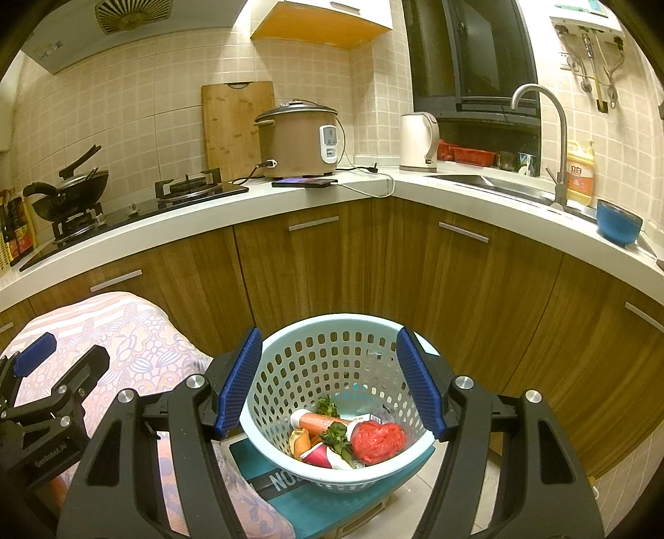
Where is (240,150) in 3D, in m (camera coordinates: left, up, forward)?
(0.371, 0.487, 0.914)

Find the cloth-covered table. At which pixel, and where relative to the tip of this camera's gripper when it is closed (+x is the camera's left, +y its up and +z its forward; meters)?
[124, 331], offset (0.313, -0.056, 0.155)

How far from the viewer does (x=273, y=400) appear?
0.355 metres

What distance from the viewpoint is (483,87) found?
79.0 centimetres

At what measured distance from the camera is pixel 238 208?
1.670ft

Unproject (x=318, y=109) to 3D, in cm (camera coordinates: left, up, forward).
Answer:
(3.8, 47.7, 65.3)

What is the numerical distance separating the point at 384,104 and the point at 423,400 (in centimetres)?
129.1

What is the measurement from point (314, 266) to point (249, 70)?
3.042 ft

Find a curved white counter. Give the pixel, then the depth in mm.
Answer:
(373,186), 663 mm

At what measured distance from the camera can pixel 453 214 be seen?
55.4 centimetres

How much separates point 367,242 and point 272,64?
3.068 ft

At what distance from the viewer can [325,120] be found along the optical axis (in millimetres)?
686

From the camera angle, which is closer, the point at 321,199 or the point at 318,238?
the point at 321,199

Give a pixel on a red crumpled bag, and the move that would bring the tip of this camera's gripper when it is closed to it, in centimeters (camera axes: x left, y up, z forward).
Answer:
[380,441], offset (-7.6, -23.3, 20.1)

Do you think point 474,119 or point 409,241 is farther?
point 474,119

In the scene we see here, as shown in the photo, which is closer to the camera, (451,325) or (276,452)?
(276,452)

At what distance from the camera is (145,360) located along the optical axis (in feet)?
0.793

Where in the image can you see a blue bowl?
(618, 224)

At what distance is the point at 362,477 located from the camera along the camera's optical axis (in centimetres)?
17.5

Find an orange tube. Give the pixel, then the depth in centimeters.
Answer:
(318, 419), 38.9 centimeters

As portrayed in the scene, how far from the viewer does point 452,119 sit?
990 mm

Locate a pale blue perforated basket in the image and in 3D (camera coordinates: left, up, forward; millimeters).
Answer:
(332, 331), at (-2, -100, 411)

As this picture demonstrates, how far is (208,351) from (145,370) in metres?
0.399
